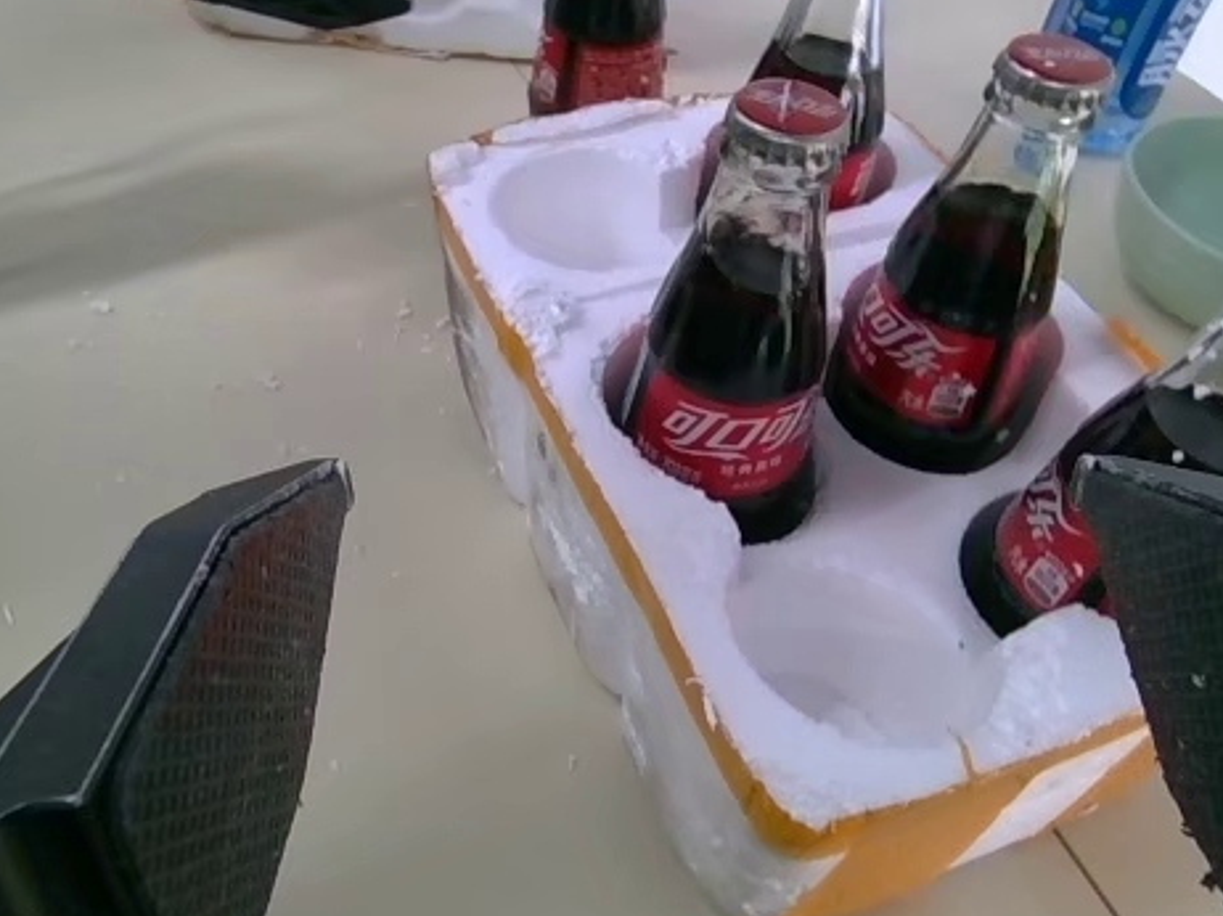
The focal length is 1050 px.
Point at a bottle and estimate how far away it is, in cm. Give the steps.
Pixel: (949, 353)
Edge pixels: (890, 459), (1086, 48)
Size in pixels = sqrt((1086 - 890)^2 + (459 - 48)^2) = 455 px
Physical size ≈ 12.3 cm
Depth = focal length * physical size / size in pixels = 1050 * 12.3 / 455 = 28.4 cm
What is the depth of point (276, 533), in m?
0.08
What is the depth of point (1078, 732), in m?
0.23
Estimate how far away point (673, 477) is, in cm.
28.1
